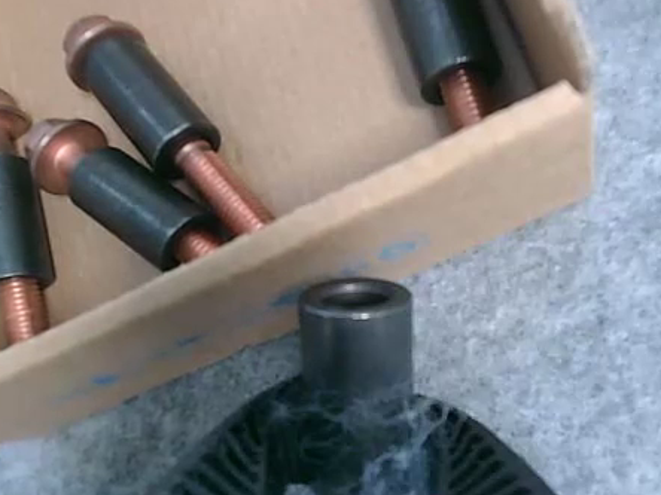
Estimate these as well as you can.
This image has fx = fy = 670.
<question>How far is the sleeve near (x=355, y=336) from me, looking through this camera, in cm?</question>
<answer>Around 10.5 cm.</answer>
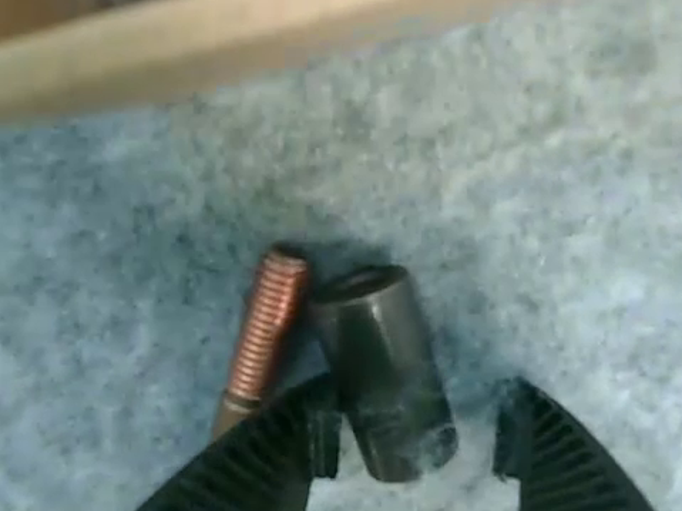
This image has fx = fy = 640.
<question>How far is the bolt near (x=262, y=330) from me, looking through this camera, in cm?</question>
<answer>Around 11.7 cm.</answer>
